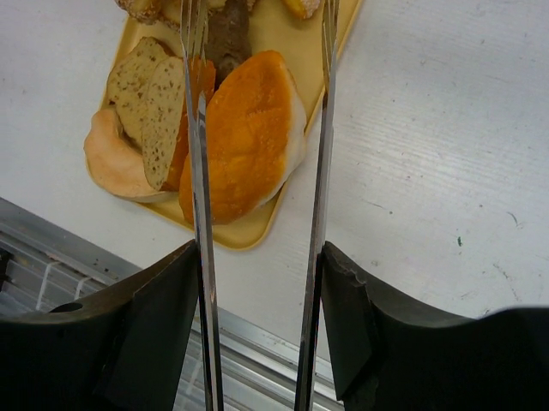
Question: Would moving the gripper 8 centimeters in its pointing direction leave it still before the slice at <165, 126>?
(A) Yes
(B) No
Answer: A

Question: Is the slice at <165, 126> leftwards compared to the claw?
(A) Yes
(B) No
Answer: A

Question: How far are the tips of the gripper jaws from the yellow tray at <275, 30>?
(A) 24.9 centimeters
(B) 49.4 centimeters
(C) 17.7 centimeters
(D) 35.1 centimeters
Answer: A

